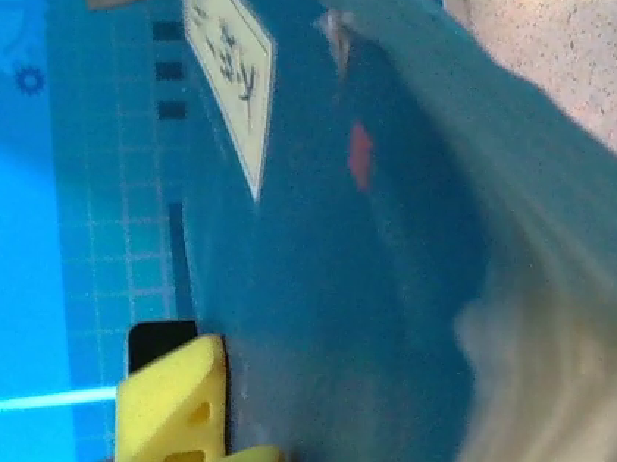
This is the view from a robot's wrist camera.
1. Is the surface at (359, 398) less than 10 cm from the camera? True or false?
true
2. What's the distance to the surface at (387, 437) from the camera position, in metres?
Depth: 0.063 m.
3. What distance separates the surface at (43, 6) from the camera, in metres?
That's 0.628 m.
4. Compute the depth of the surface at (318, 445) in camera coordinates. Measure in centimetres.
Depth: 8.3 cm.
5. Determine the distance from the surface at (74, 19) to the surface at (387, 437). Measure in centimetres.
66.9 cm or so.
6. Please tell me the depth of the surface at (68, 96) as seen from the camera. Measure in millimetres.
Close to 626 mm.
